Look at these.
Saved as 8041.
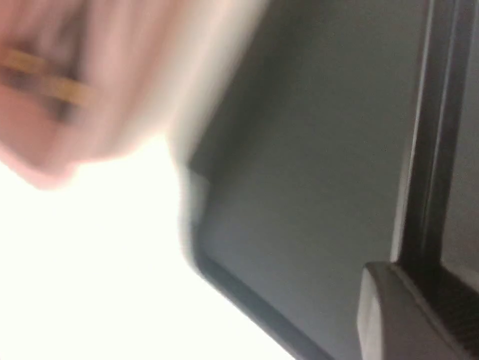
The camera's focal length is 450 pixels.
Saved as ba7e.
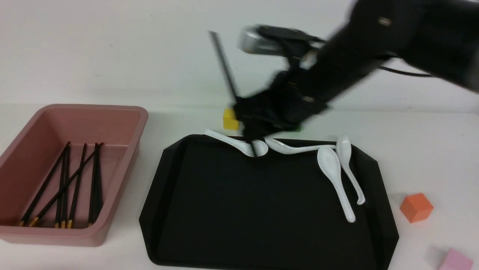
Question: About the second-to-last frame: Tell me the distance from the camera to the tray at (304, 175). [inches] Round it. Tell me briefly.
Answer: Its depth is about 13 in.

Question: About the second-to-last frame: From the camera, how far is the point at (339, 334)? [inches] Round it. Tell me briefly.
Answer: Roughly 12 in from the viewpoint.

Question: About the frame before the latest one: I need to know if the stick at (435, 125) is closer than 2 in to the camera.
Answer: no

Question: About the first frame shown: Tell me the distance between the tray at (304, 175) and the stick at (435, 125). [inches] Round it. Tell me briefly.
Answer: Around 9 in, point to point.

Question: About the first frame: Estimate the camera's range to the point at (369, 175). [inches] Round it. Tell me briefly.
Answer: The point at (369, 175) sits about 12 in away.

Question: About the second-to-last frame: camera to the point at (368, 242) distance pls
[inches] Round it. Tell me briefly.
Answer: It's roughly 12 in from the lens.

